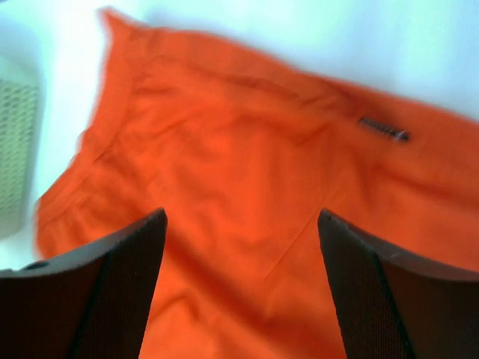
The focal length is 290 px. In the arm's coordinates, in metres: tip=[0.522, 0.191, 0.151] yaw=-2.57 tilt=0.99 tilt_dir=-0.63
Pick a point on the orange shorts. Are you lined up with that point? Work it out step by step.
Orange shorts: at (247, 172)
Spot straight below the gripper: (312, 199)
Offset right in the image ~ -0.064 m
Offset up in the image ~ 0.026 m
Image right, in the arm's axes = (cos(yaw), sin(yaw)) = (cos(-2.57), sin(-2.57)) = (-0.841, -0.541)
Image up, in the arm's axes = (-sin(yaw), cos(yaw)) = (0.541, -0.841)
Move = offset right * image right + offset up * image up = -0.064 * (-0.841, -0.541) + 0.026 * (0.541, -0.841) = (0.068, 0.013) m
Target = tip + move = (0.522, 0.191) + (0.068, 0.013) = (0.590, 0.204) m
Length of the move = sqrt(0.068**2 + 0.013**2) = 0.069 m
Lined up (within 0.02 m)? 0.069 >= 0.02, so no
